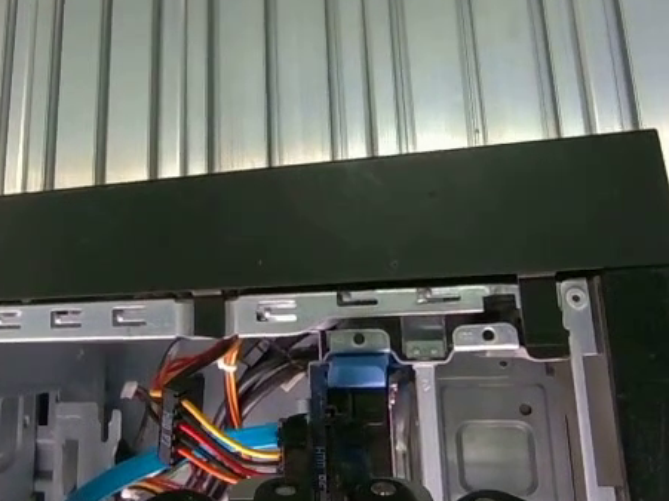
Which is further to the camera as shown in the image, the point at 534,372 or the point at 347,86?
the point at 347,86

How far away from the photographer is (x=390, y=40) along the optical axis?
0.358 metres

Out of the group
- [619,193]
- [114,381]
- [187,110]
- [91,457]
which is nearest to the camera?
[619,193]

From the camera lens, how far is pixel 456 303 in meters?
0.161

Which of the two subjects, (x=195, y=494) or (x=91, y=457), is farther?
(x=91, y=457)

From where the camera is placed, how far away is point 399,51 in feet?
1.170

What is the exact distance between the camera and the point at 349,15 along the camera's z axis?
1.197 ft

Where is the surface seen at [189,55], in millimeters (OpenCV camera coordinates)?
(-97, -130, 379)

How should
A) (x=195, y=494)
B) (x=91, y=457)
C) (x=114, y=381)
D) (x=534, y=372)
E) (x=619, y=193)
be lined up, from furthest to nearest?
(x=114, y=381) > (x=534, y=372) > (x=91, y=457) > (x=619, y=193) > (x=195, y=494)

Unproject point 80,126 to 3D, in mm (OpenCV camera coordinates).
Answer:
(-174, -85, 385)

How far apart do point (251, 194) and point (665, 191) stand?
4.26 inches

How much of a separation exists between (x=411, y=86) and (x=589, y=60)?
3.95 inches

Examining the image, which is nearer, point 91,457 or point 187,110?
point 91,457

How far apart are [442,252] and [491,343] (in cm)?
3.1

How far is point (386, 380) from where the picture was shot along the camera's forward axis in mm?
172

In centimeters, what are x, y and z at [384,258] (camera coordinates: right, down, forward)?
(1.3, 0.2, 16.1)

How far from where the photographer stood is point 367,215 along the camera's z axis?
0.163m

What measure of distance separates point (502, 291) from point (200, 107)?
0.888 feet

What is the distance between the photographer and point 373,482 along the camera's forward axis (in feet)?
0.387

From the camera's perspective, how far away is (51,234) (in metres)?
0.179

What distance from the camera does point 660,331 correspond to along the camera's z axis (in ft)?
0.482

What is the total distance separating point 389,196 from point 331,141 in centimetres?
20.0

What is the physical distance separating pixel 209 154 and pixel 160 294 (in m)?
0.210
